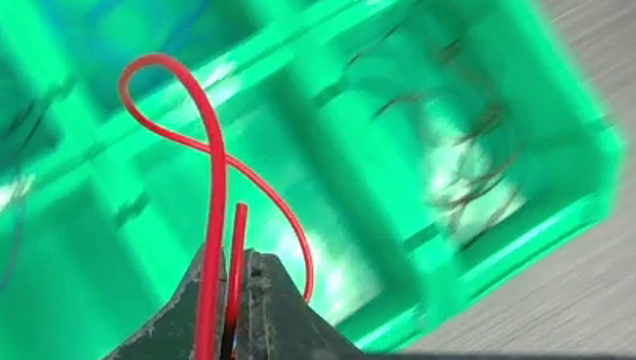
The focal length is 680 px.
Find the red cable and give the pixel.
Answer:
(218, 151)

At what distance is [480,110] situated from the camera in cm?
44.6

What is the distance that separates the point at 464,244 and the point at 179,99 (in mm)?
205

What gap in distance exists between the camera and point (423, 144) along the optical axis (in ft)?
1.442

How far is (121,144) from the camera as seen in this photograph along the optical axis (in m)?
0.337

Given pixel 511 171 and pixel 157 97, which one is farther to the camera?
pixel 511 171

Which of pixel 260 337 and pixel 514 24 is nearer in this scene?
pixel 260 337

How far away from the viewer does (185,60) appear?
0.421 metres

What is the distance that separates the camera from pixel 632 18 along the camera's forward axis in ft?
1.554

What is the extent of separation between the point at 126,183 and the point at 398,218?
14.1cm

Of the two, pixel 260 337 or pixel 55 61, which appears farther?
pixel 55 61

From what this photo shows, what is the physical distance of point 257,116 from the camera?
42.6 cm

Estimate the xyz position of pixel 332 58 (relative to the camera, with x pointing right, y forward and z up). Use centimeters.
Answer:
(0.7, 35.9, 6.4)

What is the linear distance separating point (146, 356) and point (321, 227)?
34.4cm

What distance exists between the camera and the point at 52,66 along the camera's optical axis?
13.19 inches

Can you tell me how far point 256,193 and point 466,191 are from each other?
5.26 inches

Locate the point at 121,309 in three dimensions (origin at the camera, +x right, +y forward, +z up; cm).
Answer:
(-12.1, 40.5, -7.9)

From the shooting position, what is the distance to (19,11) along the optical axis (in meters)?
0.335
